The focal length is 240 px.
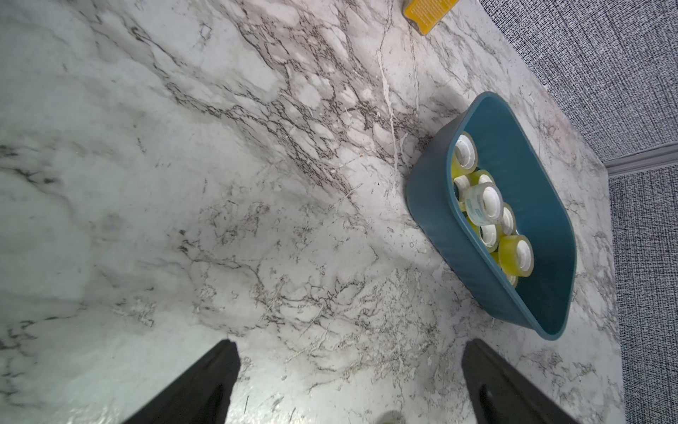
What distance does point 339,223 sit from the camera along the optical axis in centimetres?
20.9

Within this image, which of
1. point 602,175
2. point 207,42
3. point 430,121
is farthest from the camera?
point 602,175

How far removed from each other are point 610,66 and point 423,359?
2.094 feet

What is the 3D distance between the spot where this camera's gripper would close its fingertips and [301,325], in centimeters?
9.7

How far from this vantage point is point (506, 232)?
314 mm

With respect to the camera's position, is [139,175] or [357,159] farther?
[357,159]

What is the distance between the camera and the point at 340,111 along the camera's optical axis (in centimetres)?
22.4

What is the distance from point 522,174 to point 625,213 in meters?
0.608

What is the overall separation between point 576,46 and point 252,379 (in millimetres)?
699

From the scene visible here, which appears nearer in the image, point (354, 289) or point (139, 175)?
point (139, 175)

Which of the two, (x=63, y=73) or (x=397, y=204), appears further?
(x=397, y=204)

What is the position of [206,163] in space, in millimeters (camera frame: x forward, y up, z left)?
(162, 34, 95)

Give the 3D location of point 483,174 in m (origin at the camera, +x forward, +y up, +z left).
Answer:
(0.296, 0.048, -0.170)

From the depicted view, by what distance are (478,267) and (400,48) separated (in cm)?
24.4

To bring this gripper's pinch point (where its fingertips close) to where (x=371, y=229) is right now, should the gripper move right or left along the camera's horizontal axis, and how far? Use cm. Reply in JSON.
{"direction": "right", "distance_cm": 2.4}

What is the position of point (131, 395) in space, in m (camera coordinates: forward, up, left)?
(0.130, -0.092, 0.118)

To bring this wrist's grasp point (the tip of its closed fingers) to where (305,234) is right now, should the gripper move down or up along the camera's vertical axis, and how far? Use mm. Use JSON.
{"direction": "up", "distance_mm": 36}

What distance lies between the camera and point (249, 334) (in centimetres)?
16.3

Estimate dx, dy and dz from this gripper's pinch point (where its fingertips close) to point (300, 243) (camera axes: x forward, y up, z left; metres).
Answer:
(0.093, 0.030, 0.036)

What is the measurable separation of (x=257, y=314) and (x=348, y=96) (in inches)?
7.69

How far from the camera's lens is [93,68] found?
139 mm

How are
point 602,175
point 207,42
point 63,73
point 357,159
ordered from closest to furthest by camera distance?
1. point 63,73
2. point 207,42
3. point 357,159
4. point 602,175

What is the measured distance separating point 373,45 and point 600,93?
577 mm

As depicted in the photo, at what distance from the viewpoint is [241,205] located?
0.170 m

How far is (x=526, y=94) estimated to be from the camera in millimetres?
441

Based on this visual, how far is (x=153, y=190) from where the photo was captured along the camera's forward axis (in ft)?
0.479

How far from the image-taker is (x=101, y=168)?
0.444 ft
